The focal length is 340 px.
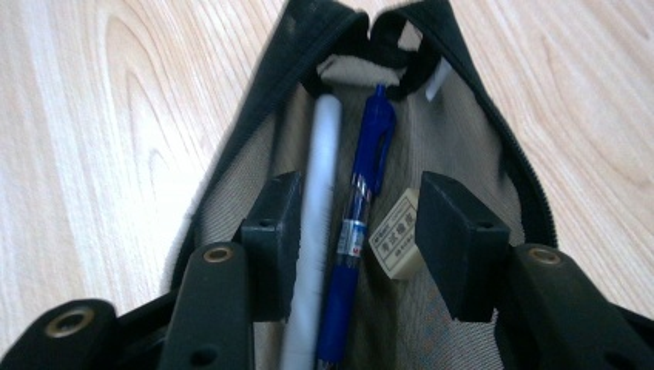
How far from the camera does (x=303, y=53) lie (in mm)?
107

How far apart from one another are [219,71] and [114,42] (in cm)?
6.3

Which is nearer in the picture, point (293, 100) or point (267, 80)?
point (267, 80)

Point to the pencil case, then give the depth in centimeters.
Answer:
(247, 139), 9.5 centimeters

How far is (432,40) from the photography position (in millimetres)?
109

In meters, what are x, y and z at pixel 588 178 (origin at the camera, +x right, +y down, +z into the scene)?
(0.135, -0.003, 0.171)

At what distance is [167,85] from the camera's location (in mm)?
179

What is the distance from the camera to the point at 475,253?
0.071 meters

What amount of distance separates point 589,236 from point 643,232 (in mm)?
28

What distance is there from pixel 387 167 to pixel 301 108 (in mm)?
54

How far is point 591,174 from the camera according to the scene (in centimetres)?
17.2

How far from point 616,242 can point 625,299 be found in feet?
0.086

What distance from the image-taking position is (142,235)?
0.157 m

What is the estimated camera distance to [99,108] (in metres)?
0.175

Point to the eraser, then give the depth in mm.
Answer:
(395, 233), 144 mm

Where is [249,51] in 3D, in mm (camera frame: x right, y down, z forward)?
(-43, -74, 187)

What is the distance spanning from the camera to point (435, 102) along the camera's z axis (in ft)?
0.511

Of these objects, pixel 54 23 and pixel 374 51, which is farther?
pixel 54 23

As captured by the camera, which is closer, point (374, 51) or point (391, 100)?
point (374, 51)
